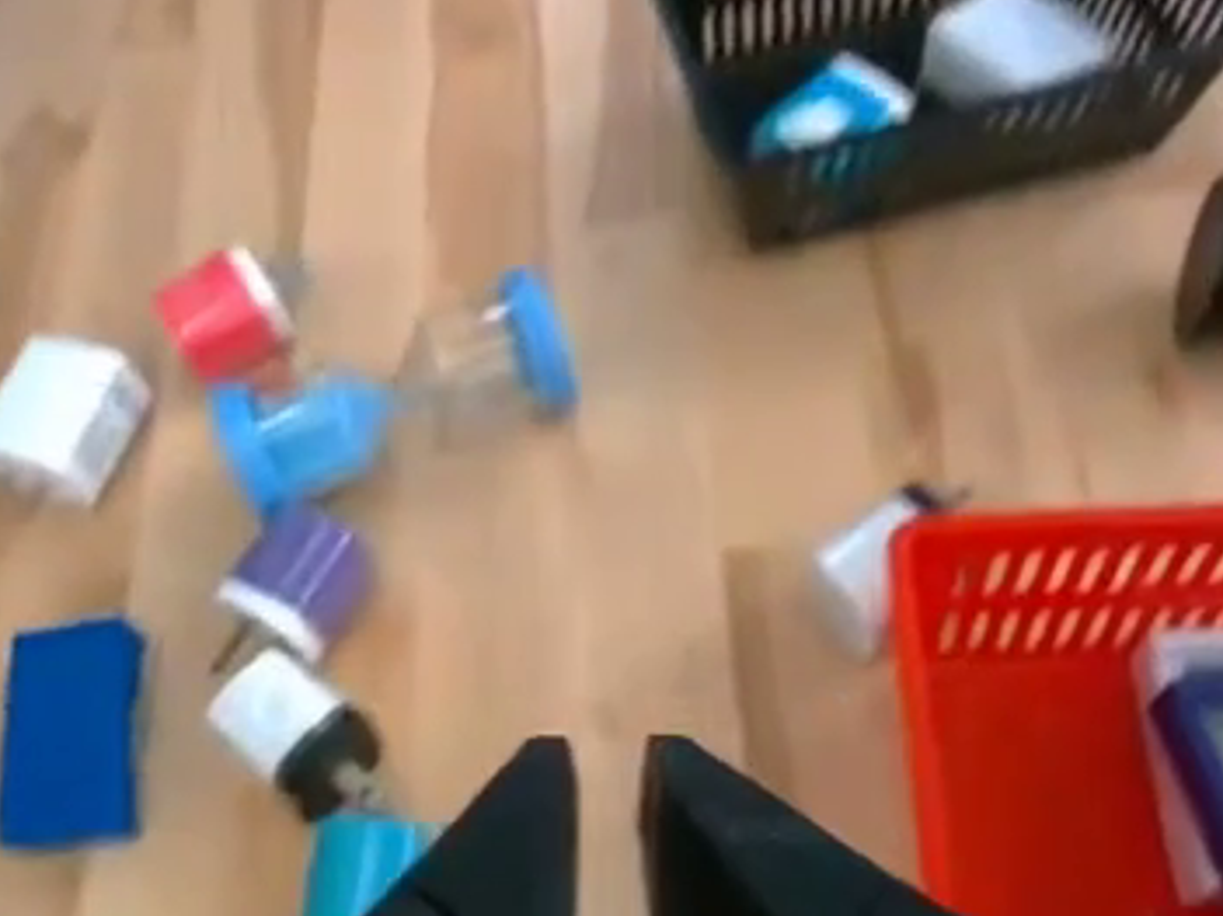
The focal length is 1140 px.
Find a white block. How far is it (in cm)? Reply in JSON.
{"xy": [54, 412], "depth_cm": 34.5}
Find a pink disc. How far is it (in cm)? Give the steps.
Position in the image: (221, 315)
Edge pixels: (189, 266), (264, 371)
Span in pixels = √((264 − 189)² + (371 − 266)²) = 129 px
Physical span ≈ 3.9 cm
Distance from the camera = focal length × physical span ÷ span in pixels = 1140 × 3.9 ÷ 129 = 34.5 cm
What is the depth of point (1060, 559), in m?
0.25
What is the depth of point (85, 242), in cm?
41.4
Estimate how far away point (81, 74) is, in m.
0.46
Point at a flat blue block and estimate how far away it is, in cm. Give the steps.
Position in the image: (67, 726)
Edge pixels: (64, 846), (73, 624)
Span in pixels = √((73 − 64)² + (846 − 624)²) = 222 px
Physical span ≈ 6.3 cm
Distance from the camera = focal length × physical span ÷ span in pixels = 1140 × 6.3 ÷ 222 = 32.4 cm
